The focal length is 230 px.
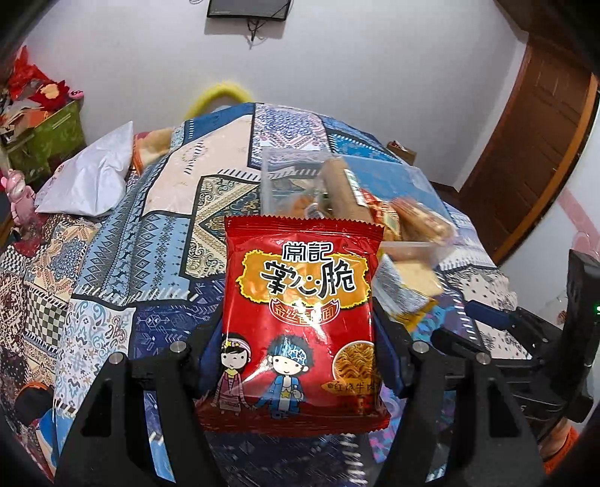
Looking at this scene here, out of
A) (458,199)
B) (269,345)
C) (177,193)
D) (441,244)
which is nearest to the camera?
(269,345)

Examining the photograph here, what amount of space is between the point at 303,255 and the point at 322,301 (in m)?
0.026

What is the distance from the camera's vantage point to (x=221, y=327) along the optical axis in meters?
0.090

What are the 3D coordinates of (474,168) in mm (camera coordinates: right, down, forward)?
(1603, -678, 1613)

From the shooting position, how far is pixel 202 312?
211mm

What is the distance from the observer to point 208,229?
0.292 meters

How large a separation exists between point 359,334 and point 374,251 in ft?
0.155

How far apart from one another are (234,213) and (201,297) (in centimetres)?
13.6

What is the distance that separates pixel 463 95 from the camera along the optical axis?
1.150m

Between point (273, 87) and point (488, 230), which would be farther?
point (488, 230)

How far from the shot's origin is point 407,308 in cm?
19.4

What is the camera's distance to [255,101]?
1112 millimetres

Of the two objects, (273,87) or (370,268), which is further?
(273,87)

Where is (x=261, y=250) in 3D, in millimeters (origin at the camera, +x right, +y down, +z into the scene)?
(-20, 4, 116)

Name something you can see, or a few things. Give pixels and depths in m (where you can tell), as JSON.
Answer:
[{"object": "white pillow", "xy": [86, 184]}, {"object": "clear plastic box", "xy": [270, 176]}, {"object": "brown door", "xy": [533, 150]}, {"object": "red noodle snack bag", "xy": [300, 318], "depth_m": 0.096}]

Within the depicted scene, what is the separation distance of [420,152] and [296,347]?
191.0 cm

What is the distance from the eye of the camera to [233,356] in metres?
0.083

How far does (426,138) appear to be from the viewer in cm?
146.5
